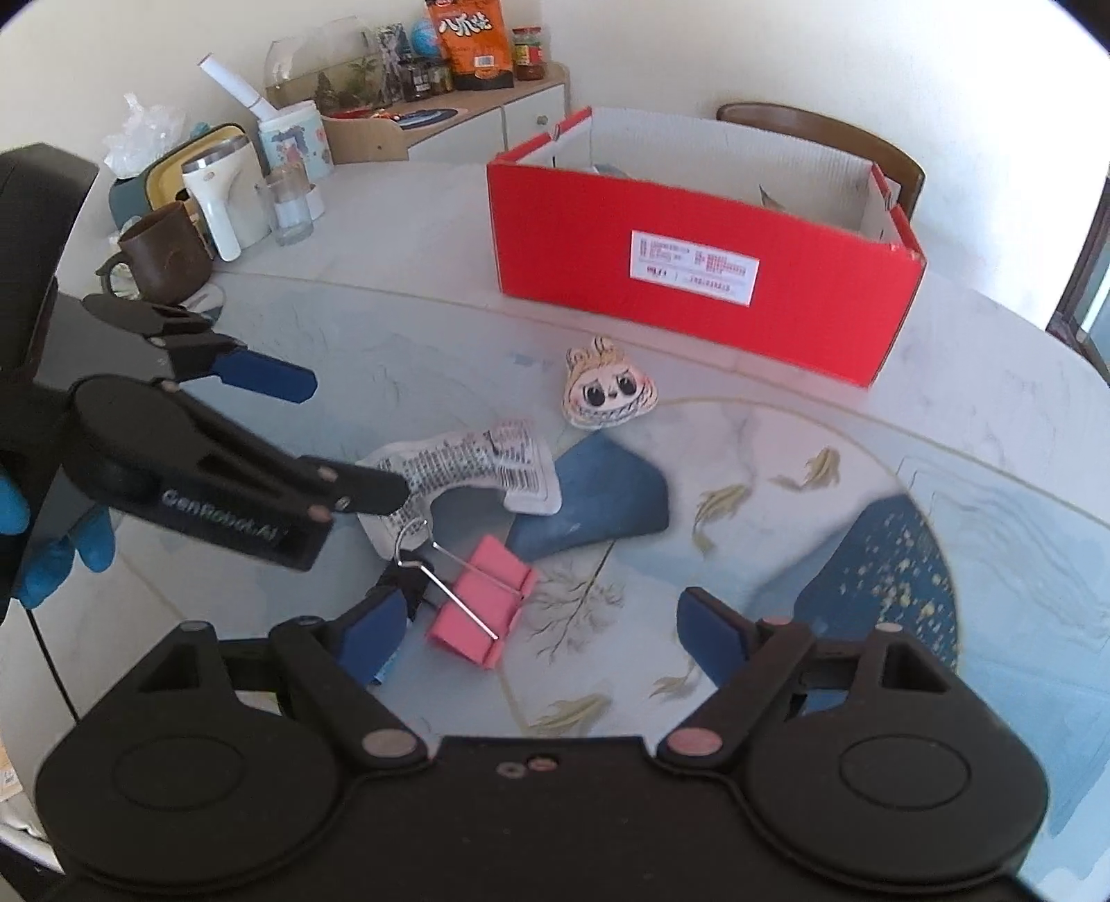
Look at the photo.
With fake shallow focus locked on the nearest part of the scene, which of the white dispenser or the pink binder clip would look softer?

the white dispenser

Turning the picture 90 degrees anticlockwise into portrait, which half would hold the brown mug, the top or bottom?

bottom

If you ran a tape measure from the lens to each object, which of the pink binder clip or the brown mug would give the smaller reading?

the pink binder clip

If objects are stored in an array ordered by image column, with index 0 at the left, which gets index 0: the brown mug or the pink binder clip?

the brown mug

